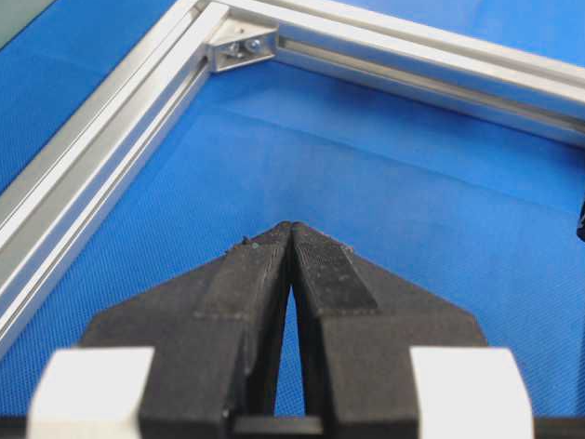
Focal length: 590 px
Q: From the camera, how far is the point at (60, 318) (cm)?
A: 23.2cm
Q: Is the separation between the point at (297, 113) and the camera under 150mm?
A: nope
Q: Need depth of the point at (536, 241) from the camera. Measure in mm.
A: 269mm
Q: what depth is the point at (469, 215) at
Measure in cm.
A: 27.6cm
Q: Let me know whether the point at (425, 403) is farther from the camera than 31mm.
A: yep
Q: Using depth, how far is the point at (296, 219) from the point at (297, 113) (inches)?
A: 2.8in
